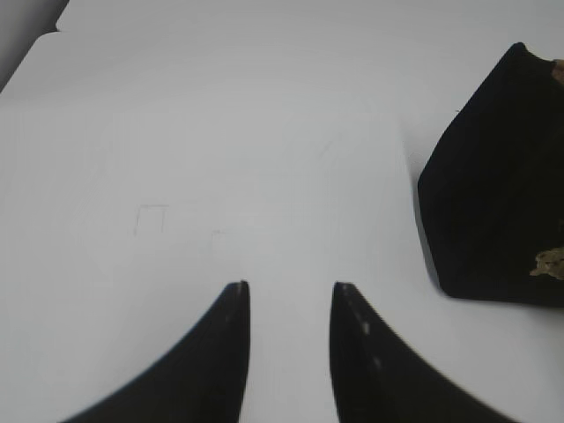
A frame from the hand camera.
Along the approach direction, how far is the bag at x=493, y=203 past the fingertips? 19.4 cm
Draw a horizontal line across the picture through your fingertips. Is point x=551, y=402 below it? yes
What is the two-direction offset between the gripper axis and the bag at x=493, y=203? 14.8 cm right, 4.0 cm down
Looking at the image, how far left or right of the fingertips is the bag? 14.8 cm right
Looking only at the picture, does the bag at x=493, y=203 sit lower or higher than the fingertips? higher
